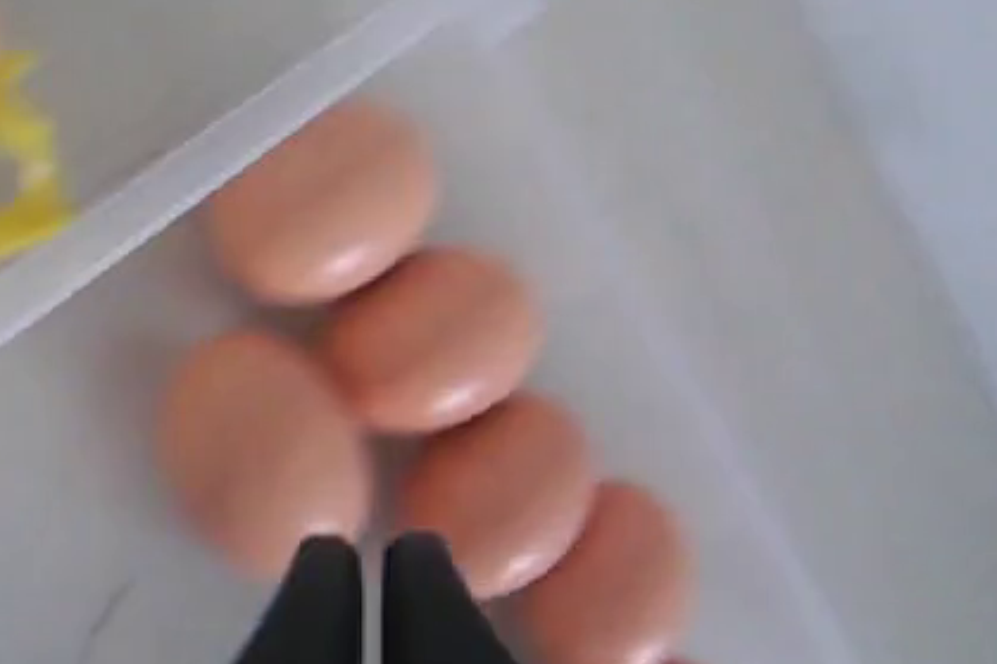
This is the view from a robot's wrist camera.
Query: Could you tell me the width of the brown egg @ (339, 201) in m? Tell me briefly.
Result: Edge to edge, the brown egg @ (339, 201) spans 0.035 m.
Query: Looking at this picture, how long is the brown egg @ (339, 201) in m? Tell me briefly.
Result: Physically, the brown egg @ (339, 201) is about 0.053 m in length.
Query: What depth would a depth sensor at the camera report for the brown egg @ (339, 201) in m? Tell me briefly.
Result: The brown egg @ (339, 201) is at a depth of 0.248 m.
